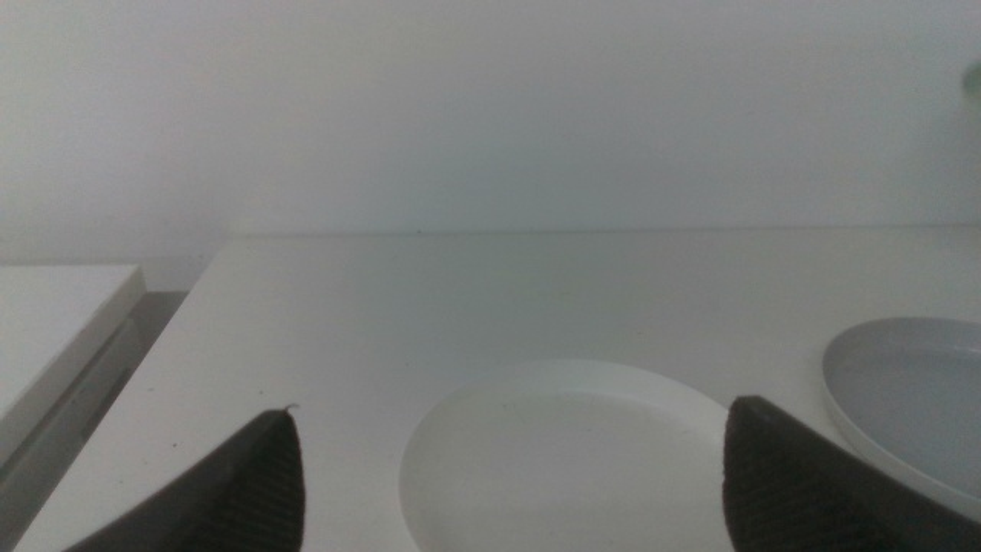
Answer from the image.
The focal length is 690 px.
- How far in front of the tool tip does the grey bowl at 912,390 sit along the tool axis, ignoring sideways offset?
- Roughly 27.9 centimetres.
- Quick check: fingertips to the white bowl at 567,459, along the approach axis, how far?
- Roughly 21.8 centimetres.
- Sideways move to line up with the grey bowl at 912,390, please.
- 25.9 centimetres right.
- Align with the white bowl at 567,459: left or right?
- Right.
